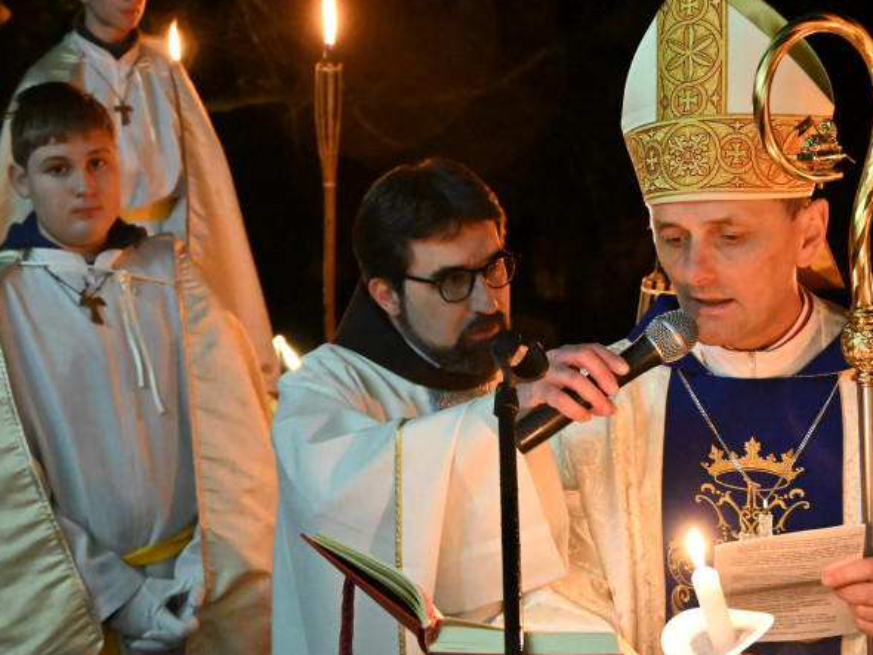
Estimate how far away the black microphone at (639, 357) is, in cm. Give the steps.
Opposite edges: (517, 431), (695, 321)
Real size across the view ≈ 31.1 cm
Size in the image = √((695 - 517)² + (431 - 321)²) = 209 px
Focal length ≈ 1230 px
Depth = focal length · real size / size in the image = 1230 · 31.1 / 209 = 183.0 cm
